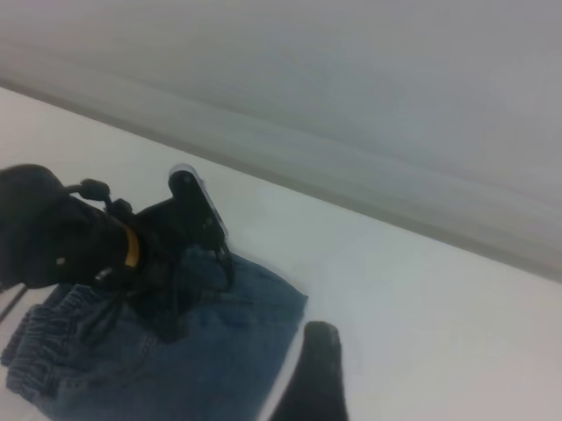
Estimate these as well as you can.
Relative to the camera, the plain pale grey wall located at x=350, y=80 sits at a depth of 23.6 in.
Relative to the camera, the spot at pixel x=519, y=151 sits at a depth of 23.8 in.
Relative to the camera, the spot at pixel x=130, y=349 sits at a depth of 22.8 in.
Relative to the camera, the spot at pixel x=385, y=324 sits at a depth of 24.9 in.
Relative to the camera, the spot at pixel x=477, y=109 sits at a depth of 22.5 in.
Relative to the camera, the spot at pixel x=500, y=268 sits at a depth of 26.2 in.
